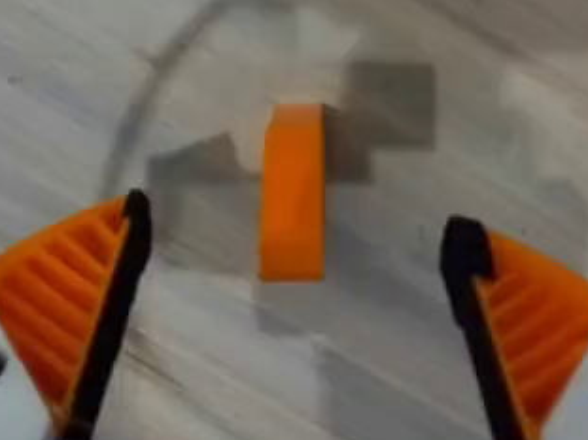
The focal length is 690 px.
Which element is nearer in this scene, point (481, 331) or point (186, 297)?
point (481, 331)

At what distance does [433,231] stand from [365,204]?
0.031 m

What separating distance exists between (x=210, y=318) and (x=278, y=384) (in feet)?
0.146

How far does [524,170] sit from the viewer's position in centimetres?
28.2

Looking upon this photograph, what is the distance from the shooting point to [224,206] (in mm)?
293

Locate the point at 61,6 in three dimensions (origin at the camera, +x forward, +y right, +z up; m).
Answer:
(0.269, -0.092, 0.085)

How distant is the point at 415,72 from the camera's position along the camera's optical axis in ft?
0.890

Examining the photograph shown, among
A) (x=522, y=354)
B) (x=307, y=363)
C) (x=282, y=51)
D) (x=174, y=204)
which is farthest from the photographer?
(x=307, y=363)

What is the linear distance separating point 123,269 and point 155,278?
122 mm

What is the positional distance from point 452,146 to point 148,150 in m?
0.125

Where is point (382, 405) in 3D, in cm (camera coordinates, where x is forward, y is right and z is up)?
(32.1, 4.1, -8.5)

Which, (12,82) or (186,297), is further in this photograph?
(186,297)

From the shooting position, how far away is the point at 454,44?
10.52 inches

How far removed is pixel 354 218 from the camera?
0.292 meters

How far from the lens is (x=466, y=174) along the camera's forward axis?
0.930 feet

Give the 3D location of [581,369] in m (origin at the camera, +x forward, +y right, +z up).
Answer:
(0.158, 0.065, -0.034)

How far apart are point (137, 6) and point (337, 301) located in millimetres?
149

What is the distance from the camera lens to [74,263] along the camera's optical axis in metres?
0.183

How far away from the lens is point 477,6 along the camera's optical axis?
0.262 m

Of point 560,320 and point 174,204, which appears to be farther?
point 174,204

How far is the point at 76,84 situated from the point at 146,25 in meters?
0.038

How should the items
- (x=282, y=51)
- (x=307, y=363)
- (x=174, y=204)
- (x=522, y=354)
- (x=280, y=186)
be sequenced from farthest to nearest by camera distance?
(x=307, y=363) → (x=174, y=204) → (x=282, y=51) → (x=280, y=186) → (x=522, y=354)

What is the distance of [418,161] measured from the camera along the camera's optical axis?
0.283 metres
